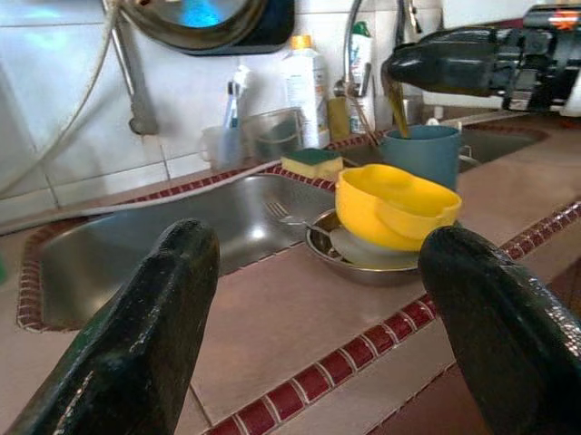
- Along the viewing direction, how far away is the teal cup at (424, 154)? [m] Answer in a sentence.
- In camera coordinates, the teal cup at (424, 154) has a depth of 0.375 m.
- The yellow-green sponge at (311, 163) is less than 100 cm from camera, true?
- yes
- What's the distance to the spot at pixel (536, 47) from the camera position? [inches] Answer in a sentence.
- The spot at pixel (536, 47) lies at roughly 9.2 in from the camera.
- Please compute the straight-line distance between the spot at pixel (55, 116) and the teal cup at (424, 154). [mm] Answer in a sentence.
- The straight-line distance between the spot at pixel (55, 116) and the teal cup at (424, 154) is 562 mm.
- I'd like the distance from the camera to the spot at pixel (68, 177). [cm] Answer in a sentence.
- The camera sees the spot at pixel (68, 177) at a depth of 61.4 cm.
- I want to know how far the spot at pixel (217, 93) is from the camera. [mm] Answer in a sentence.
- Looking through the camera, the spot at pixel (217, 93) is about 725 mm away.
